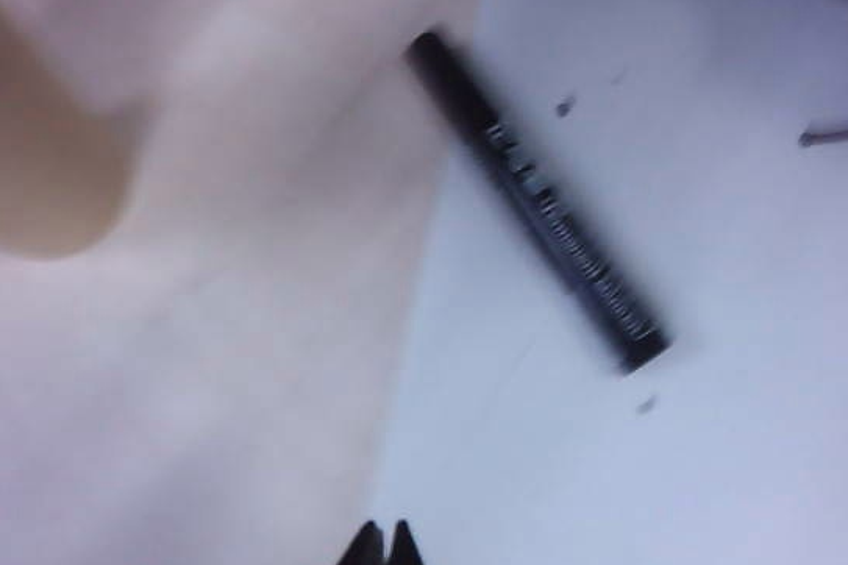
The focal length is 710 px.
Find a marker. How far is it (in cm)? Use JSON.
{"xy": [536, 198], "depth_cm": 23.5}
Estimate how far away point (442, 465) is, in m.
0.225
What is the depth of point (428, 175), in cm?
25.5
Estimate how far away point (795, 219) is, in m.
0.242
